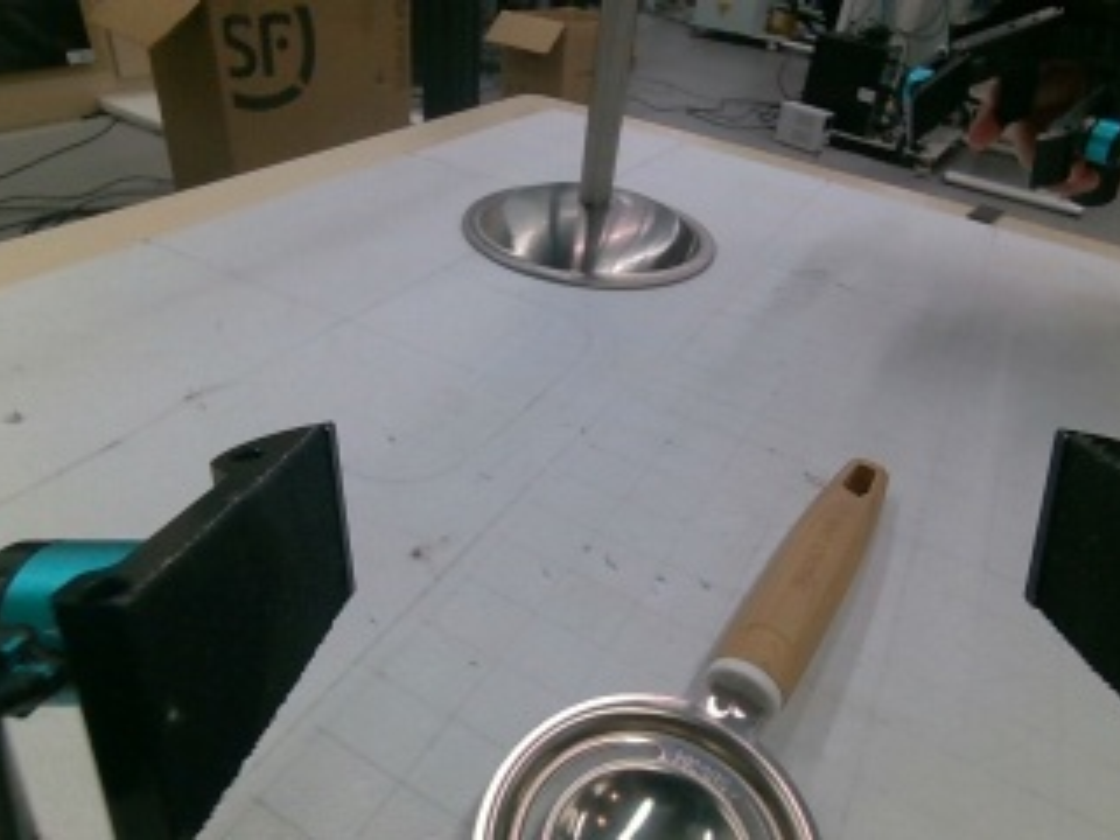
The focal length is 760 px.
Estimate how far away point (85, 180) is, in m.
1.937
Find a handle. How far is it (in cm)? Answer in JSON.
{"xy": [778, 621], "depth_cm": 20.3}
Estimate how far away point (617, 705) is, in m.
0.194
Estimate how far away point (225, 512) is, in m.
0.069
